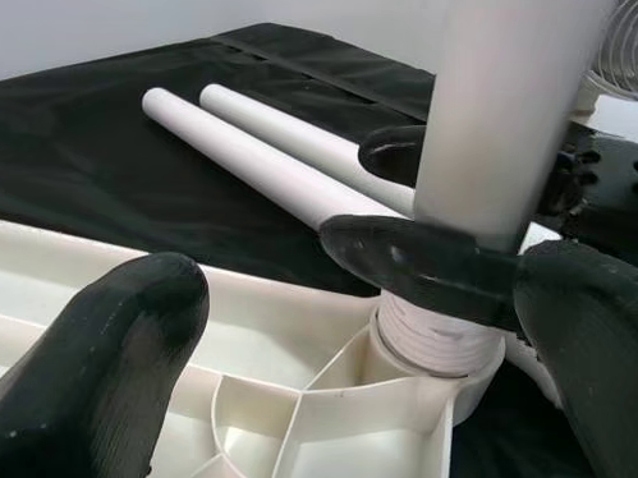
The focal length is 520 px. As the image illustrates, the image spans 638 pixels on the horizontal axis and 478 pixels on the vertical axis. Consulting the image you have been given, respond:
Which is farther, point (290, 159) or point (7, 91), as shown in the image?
point (7, 91)

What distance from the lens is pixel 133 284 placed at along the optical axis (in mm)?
77

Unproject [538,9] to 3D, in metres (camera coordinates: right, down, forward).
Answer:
(0.055, -0.057, 0.128)

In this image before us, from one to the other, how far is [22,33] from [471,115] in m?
0.435

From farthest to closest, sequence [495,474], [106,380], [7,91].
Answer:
[7,91]
[495,474]
[106,380]

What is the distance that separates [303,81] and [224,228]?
11.22 inches

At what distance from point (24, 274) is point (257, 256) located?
4.73 inches

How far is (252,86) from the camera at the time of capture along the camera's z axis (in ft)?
1.777

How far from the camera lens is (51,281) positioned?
10.00 inches

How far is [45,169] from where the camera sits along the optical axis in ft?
1.204

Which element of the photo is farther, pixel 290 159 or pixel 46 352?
pixel 290 159

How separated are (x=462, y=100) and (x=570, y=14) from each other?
0.034 m

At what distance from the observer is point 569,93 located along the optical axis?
0.142m

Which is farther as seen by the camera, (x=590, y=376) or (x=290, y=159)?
(x=290, y=159)

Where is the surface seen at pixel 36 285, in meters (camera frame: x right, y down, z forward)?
(-0.139, 0.023, 0.252)

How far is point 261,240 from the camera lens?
1.042ft

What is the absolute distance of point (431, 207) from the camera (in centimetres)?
16.9

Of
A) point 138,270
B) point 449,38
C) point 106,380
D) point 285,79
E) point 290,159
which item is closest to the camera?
point 106,380

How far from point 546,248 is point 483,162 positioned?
0.208 feet

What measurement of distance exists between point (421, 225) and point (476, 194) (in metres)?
0.020

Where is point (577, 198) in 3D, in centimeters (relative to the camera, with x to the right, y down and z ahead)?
(7.9, -1.3, 16.0)

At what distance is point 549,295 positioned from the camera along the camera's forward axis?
0.089 metres

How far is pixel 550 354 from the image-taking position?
90mm
